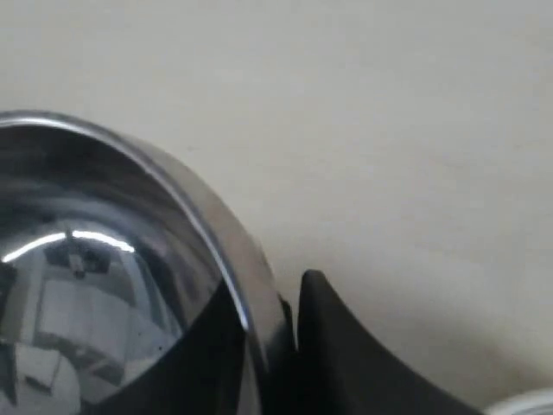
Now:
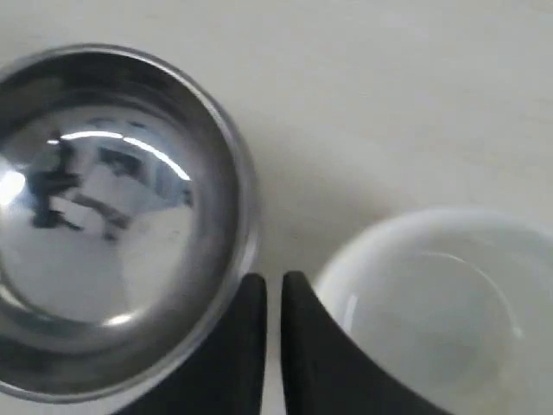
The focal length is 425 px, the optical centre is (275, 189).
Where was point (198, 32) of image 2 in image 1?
[238, 165]
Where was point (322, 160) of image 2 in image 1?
[391, 292]
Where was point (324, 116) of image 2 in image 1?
[385, 240]
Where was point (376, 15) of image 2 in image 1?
[427, 113]
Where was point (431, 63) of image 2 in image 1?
[508, 161]
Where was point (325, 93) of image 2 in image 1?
[382, 213]
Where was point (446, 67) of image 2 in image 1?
[529, 164]
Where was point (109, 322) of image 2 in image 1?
out of view
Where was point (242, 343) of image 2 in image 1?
on the gripper
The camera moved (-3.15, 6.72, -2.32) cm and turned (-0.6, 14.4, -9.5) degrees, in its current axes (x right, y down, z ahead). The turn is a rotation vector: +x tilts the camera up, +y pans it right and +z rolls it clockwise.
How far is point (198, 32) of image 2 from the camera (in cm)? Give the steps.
In image 1: (238, 165)
Lens distortion: small
Without the rotation = (238, 165) rotated by (0.6, -14.4, 9.5) degrees = (131, 144)
Parallax in y = 144 − 32 = 112 px
Pixels from centre = 144 − 189 = -45 px
Depth = (focal length × move down − pixels from centre × move ahead) ÷ parallax = (425 × 6.72 − (-45) × (-2.32)) ÷ 112 = (2856 − 104.4) ÷ 112 = 2751.6 ÷ 112 = 24.6 cm
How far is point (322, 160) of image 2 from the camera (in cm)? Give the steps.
In image 1: (391, 292)
Lens distortion: small
Without the rotation = (391, 292) rotated by (0.6, -14.4, 9.5) degrees = (264, 293)
Parallax in y = 293 − 160 = 133 px
Pixels from centre = 293 − 189 = 104 px
Depth = (focal length × move down − pixels from centre × move ahead) ÷ parallax = (425 × 6.72 − 104 × (-2.32)) ÷ 133 = (2856 − (-241.28)) ÷ 133 = 3097.28 ÷ 133 = 23.3 cm
